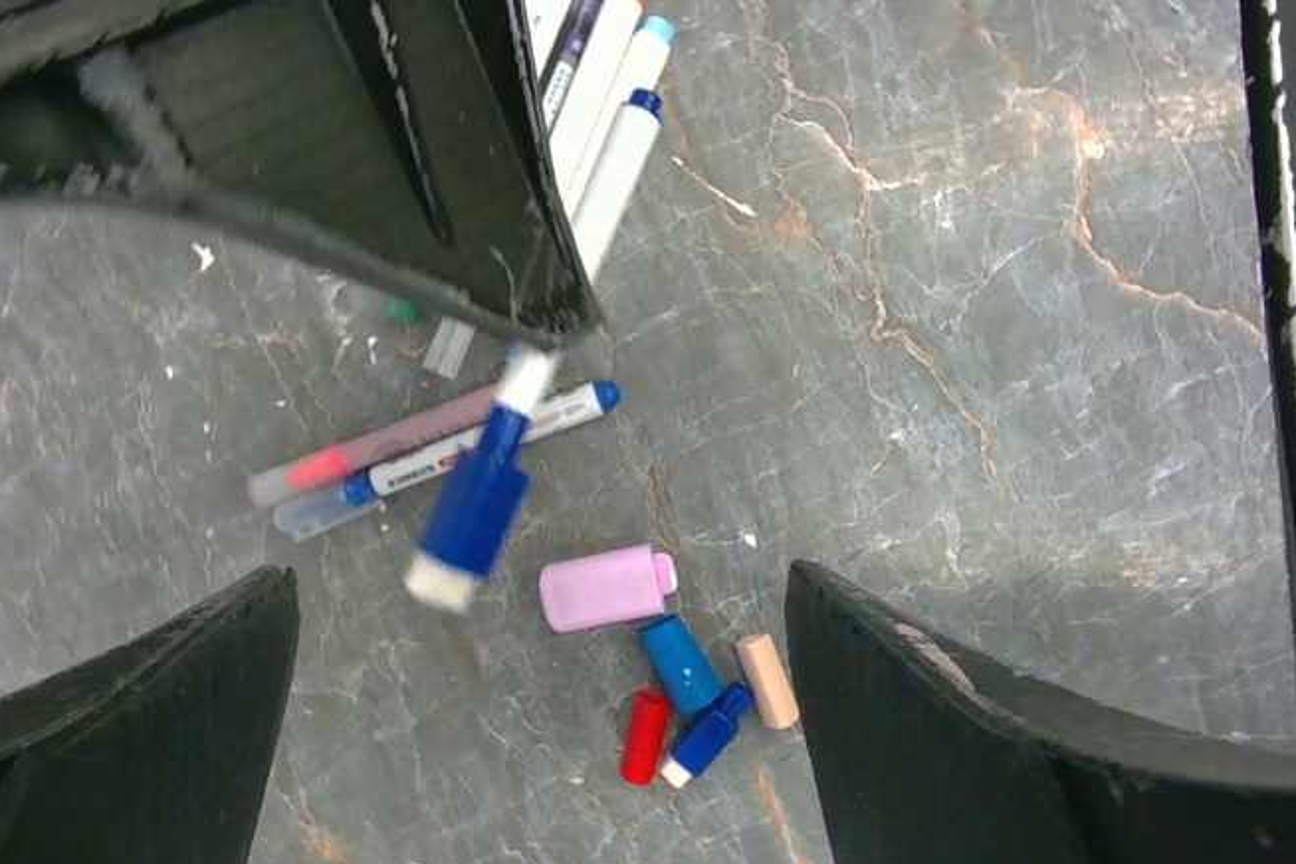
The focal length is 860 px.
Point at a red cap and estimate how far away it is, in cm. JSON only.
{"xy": [650, 708], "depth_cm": 29.3}
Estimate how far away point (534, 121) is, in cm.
14.5
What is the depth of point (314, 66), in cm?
12.5
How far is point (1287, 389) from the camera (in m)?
0.257
